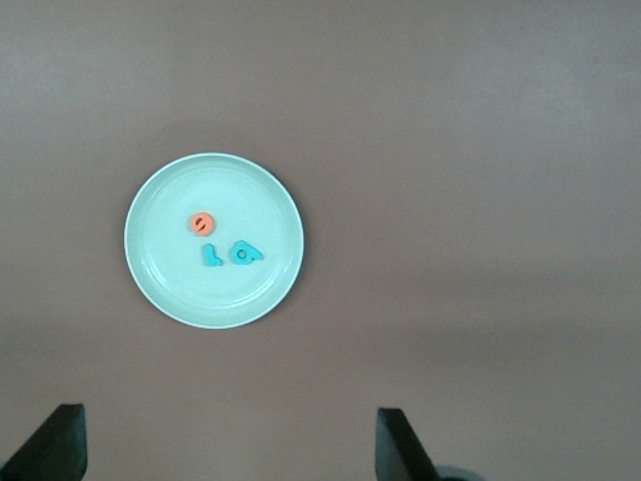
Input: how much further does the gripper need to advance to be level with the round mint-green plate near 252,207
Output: 40.0 cm
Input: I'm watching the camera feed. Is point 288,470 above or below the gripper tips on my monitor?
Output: below
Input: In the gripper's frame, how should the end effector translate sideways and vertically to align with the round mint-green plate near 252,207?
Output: left: 0.3 cm and up: 4.8 cm
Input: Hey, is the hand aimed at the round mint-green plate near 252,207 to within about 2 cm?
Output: no
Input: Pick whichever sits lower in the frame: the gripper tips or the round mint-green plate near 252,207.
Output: the gripper tips
